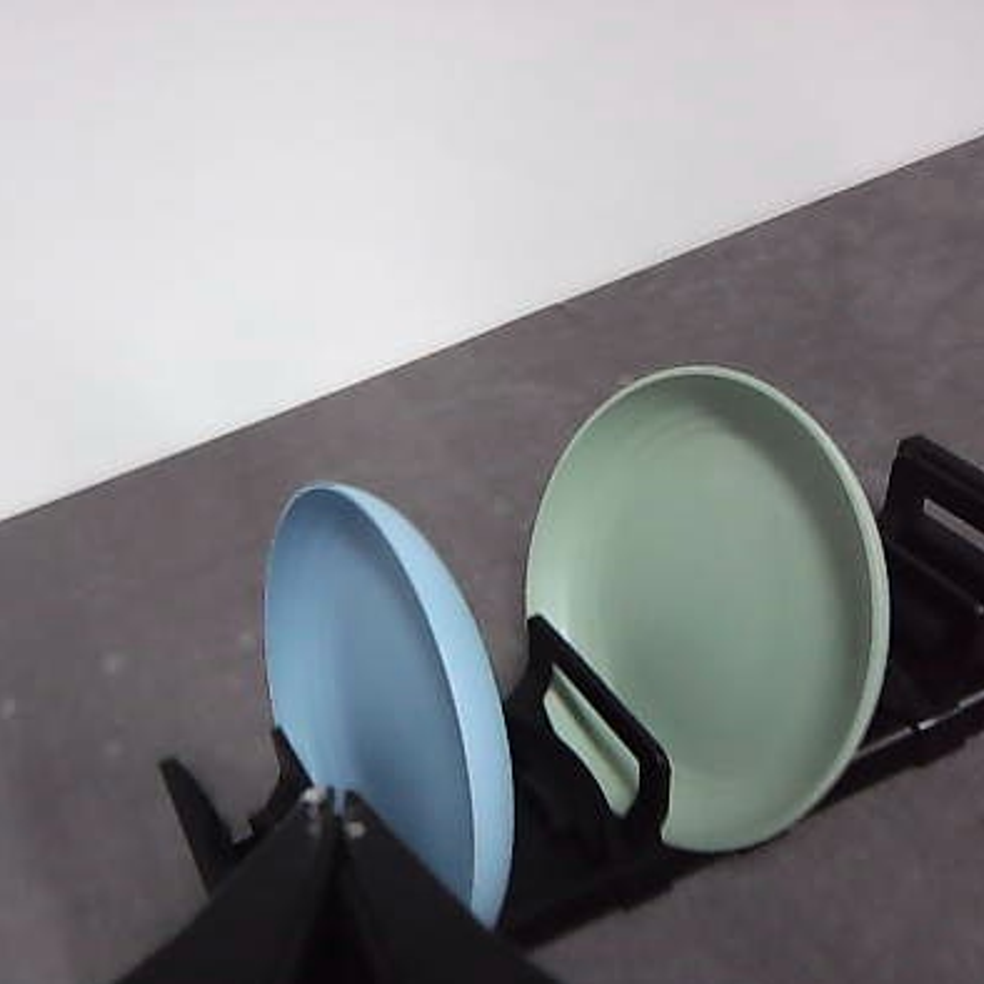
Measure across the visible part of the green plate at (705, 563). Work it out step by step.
Physical size ≈ 19.0 cm
Edges: (608, 404), (833, 779)
Size in the image = √((833 − 608)² + (779 − 404)²) = 437 px
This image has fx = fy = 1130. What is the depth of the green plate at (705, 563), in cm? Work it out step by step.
Distance from the camera = focal length × physical size / size in the image = 1130 × 19.0 / 437 = 49.1 cm
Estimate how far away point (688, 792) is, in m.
0.49
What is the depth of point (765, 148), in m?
0.86
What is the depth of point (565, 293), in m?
0.87
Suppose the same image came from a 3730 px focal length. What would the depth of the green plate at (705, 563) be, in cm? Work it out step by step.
Distance from the camera = focal length × physical size / size in the image = 3730 × 19.0 / 437 = 162.2 cm
